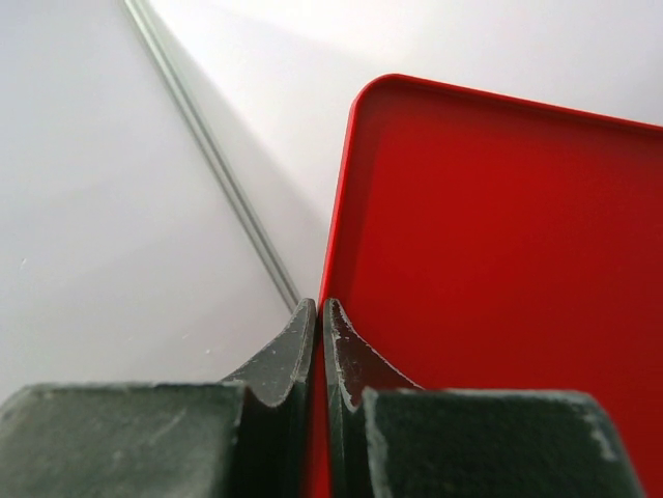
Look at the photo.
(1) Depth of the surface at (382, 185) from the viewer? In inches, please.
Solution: 5.9 inches, roughly.
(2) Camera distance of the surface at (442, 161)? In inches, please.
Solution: The depth is 6.0 inches.
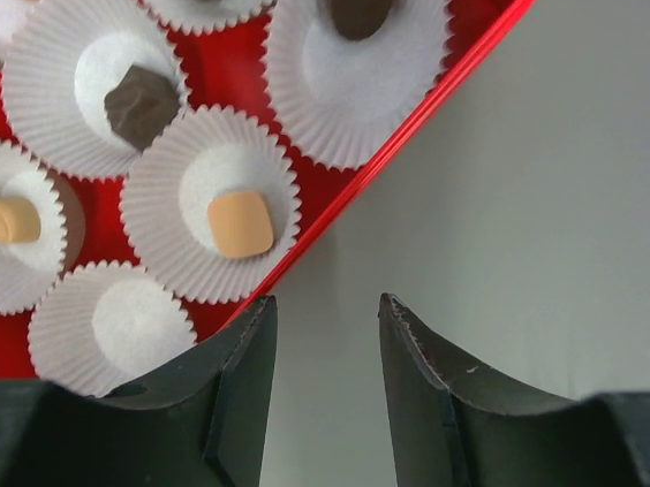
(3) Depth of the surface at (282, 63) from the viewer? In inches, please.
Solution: 6.3 inches, roughly.
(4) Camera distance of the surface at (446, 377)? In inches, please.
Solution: The depth is 3.2 inches.
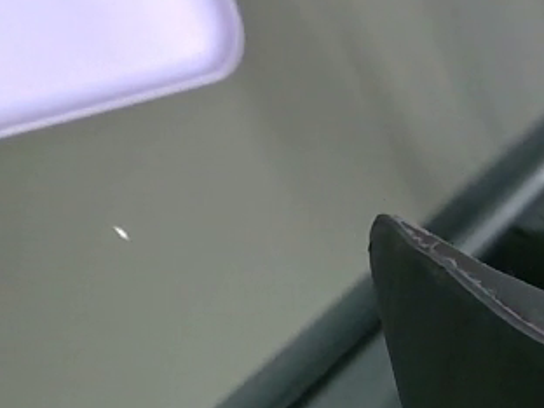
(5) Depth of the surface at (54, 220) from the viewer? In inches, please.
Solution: 13.9 inches, roughly.
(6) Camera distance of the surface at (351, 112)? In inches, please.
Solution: The depth is 19.9 inches.
